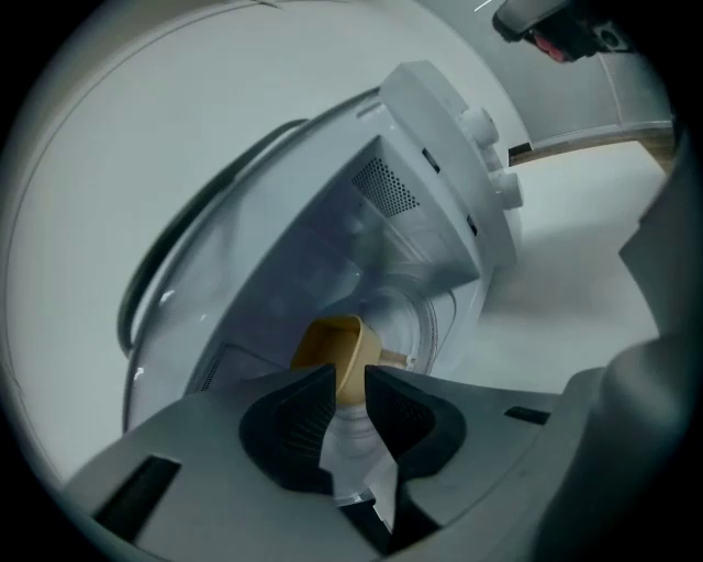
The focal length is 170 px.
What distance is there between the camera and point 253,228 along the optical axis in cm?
7.0

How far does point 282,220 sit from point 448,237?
0.150 meters

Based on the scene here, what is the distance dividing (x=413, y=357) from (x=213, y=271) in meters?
0.191

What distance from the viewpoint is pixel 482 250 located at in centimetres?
15.9

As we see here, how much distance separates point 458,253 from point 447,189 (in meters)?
0.066

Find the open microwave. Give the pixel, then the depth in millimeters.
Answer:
(441,177), 125 millimeters

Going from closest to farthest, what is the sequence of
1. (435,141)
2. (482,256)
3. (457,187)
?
(435,141)
(457,187)
(482,256)

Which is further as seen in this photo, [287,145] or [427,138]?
[427,138]

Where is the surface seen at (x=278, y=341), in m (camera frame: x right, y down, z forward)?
(-0.147, 0.121, 0.303)

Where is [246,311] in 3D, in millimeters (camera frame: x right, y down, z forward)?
(-192, 55, 269)

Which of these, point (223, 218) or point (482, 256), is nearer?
point (223, 218)

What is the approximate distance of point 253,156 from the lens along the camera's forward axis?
0.063 metres

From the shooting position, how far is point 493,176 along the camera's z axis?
0.112 meters

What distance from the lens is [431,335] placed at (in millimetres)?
171

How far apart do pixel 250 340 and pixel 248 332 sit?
0.018m

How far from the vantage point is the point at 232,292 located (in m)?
0.068

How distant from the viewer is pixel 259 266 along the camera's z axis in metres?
0.074

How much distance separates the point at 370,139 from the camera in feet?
0.311
